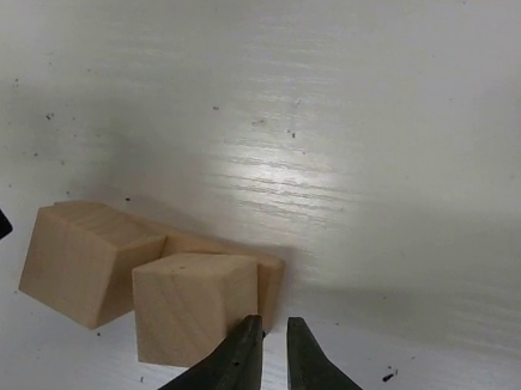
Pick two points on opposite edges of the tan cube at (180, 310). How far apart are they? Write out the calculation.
Physical span ≈ 3.8 cm
Edges: (135, 310), (256, 310)
Apparent span = 256 - 135 = 121 px
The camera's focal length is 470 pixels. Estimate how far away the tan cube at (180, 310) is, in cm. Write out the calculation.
Distance = focal length · physical span / apparent span = 470 · 3.8 / 121 = 14.8 cm
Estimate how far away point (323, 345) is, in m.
0.174
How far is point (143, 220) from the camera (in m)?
0.173
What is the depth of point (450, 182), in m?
0.152
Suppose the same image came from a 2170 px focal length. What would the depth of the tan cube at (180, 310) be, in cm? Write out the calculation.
Distance = focal length · physical span / apparent span = 2170 · 3.8 / 121 = 68.1 cm
